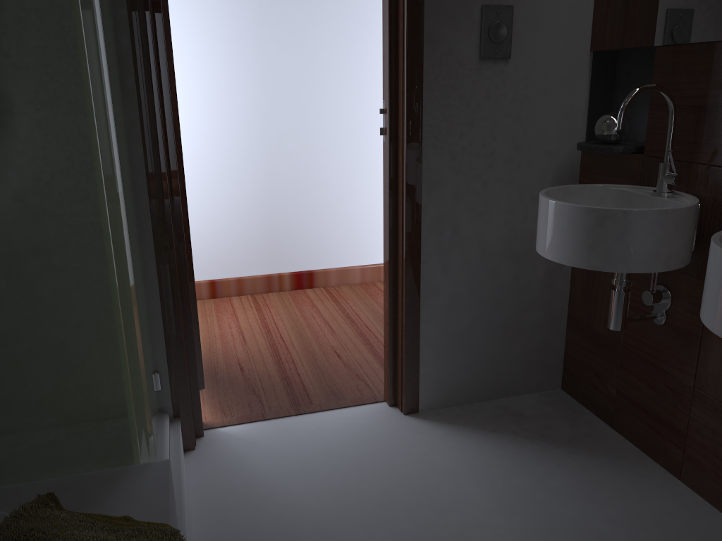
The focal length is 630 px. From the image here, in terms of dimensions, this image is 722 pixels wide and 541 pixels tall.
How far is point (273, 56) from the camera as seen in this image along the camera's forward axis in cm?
335

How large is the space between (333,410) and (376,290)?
141cm

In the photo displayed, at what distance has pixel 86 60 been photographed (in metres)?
1.05

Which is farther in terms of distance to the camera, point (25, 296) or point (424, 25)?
point (424, 25)

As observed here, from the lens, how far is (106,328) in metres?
1.18

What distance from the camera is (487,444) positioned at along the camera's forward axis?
2.12 m

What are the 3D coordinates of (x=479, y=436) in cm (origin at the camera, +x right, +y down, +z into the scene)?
(41, 58, 217)

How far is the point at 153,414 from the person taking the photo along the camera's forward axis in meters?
1.74

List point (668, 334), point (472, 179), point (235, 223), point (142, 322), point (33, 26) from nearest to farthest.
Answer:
point (33, 26) → point (142, 322) → point (668, 334) → point (472, 179) → point (235, 223)

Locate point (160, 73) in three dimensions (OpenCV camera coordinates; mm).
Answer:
(-590, -579, 1839)

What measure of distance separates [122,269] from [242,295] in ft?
8.18

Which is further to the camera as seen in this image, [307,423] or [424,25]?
[307,423]

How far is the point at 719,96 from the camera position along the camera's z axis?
1.64 meters

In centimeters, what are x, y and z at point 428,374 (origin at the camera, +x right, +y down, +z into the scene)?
(25, 38, 230)

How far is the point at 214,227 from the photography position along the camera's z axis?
3.51m

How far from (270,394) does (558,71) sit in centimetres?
159

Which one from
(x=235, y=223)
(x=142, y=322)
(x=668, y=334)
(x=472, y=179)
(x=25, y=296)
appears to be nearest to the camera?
(x=25, y=296)

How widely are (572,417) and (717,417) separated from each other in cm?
59

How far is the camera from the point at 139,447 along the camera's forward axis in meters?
1.27

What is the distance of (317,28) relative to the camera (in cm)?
337

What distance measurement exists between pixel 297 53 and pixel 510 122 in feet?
5.47

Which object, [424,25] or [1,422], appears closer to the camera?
[1,422]

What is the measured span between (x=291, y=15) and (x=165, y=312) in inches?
79.8
